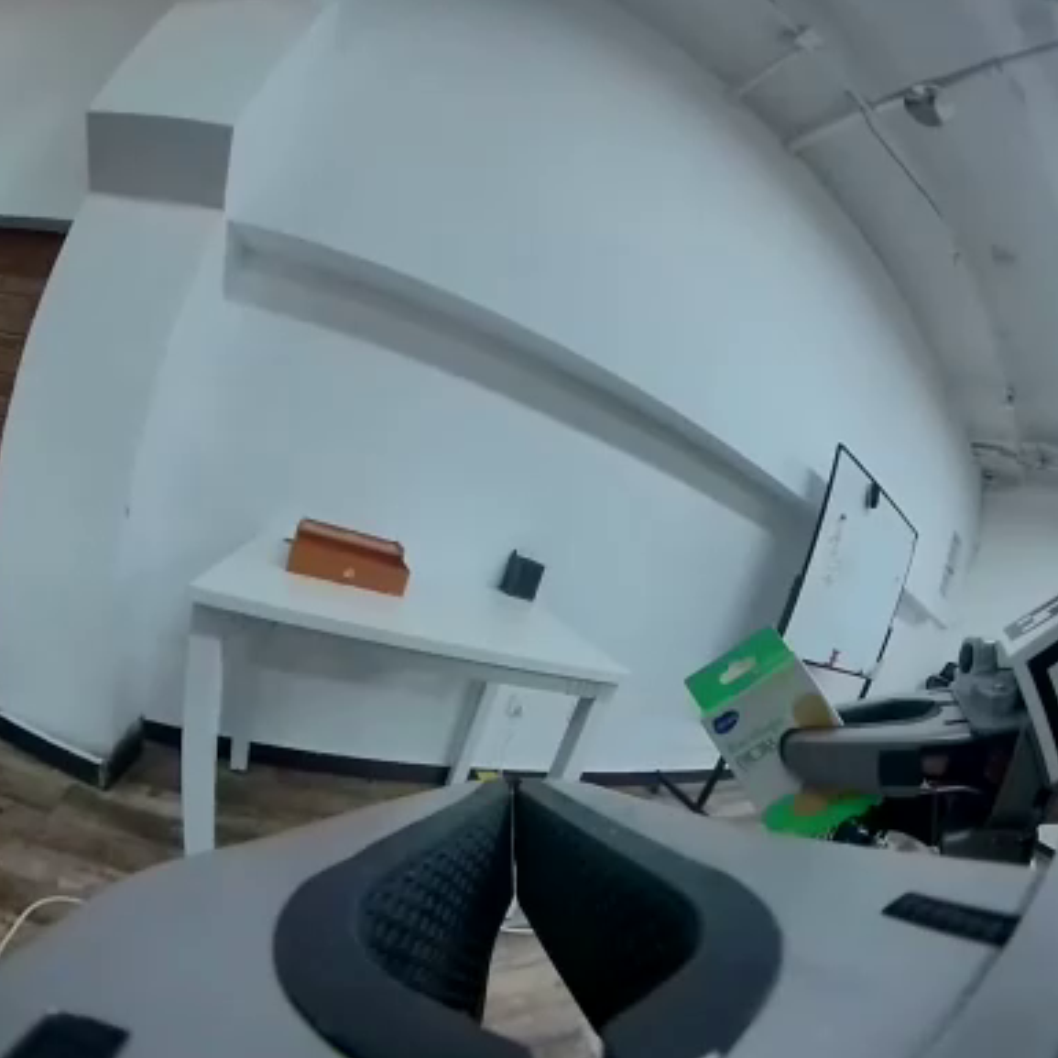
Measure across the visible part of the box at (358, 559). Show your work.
Actual size ~ 30.8 cm
Edge pixels: (291, 543), (409, 572)
Size in the image = sqrt((409 - 291)**2 + (572 - 543)**2) = 122 px
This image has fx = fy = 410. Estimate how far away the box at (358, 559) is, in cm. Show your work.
Distance = focal length * actual size / size in the image = 410 * 30.8 / 122 = 103.5 cm
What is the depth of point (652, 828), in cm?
7.9
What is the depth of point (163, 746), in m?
1.347
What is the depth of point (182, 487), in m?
1.203
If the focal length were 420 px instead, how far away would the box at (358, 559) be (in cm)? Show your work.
Distance = focal length * actual size / size in the image = 420 * 30.8 / 122 = 106.0 cm
